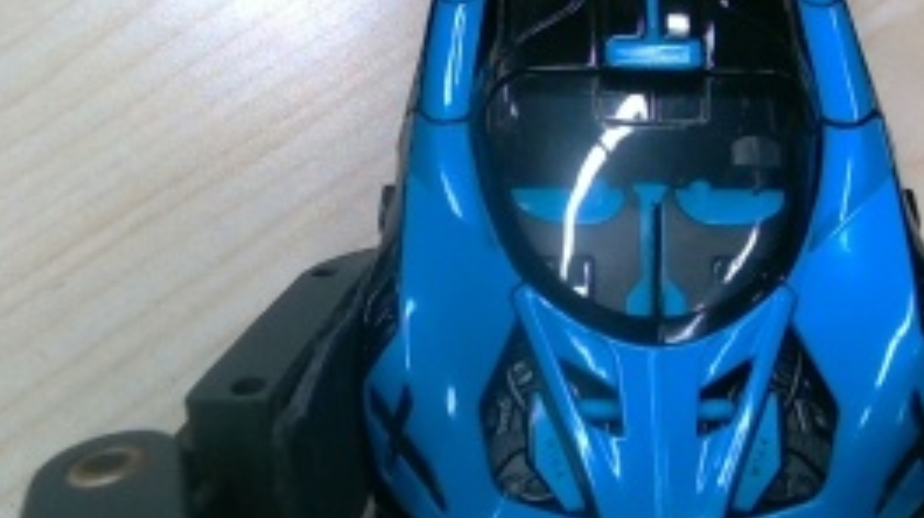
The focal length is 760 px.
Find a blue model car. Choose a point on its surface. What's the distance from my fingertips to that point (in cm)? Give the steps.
Where the fingertips would meet: pixel (635, 302), depth ~ 11.4 cm
Blue model car: pixel (659, 362), depth ~ 7.1 cm
Forward = object depth - fingertip depth = 7.1 - 11.4 = -4.3 cm
Right of the fingertips ~ -0.1 cm
Down from the fingertips ~ 0.3 cm
Distance = sqrt(forward**2 + right**2 + down**2) = sqrt((-4.3)**2 + (-0.1)**2 + 0.3**2) = 4.3 cm
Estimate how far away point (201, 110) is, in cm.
13.2
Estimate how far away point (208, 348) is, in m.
0.111
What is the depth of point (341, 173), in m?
0.126
